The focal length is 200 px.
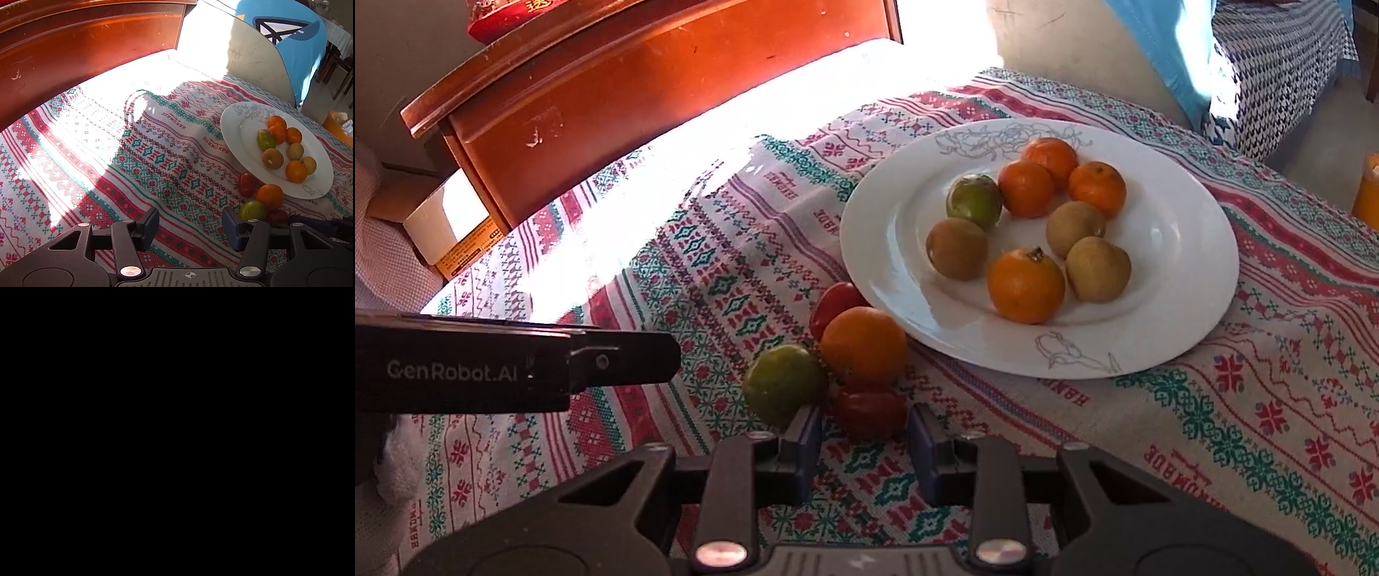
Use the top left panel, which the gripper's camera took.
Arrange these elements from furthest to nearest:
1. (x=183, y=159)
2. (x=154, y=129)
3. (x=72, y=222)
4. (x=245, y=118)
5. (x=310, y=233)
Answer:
(x=245, y=118)
(x=154, y=129)
(x=183, y=159)
(x=72, y=222)
(x=310, y=233)

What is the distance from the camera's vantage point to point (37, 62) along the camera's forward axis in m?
0.21

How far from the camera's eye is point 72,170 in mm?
196

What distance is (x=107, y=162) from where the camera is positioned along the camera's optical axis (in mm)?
212

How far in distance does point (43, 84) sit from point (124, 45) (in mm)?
163

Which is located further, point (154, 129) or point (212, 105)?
point (212, 105)

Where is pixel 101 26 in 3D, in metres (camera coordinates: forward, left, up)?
(0.265, 0.120, 0.185)

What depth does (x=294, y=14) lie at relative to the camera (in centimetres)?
29.2

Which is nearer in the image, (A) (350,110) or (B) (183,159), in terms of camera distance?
(B) (183,159)

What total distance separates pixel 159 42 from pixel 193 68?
0.317 ft

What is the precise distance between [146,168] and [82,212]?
82 mm

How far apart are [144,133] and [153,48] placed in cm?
24.0

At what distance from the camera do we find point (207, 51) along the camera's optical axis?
447mm

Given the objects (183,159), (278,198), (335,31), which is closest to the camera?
(278,198)

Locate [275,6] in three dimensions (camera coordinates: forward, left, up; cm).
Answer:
(30.5, -18.9, 28.2)

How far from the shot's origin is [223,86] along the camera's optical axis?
0.39 meters

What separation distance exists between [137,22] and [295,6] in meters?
0.31

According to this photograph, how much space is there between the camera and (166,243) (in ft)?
0.54

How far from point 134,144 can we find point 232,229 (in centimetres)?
16.7

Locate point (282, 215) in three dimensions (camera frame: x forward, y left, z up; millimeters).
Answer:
(188, -114, -75)

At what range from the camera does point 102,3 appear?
8.87 inches

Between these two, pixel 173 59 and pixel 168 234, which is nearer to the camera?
pixel 168 234

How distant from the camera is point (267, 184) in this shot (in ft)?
0.65
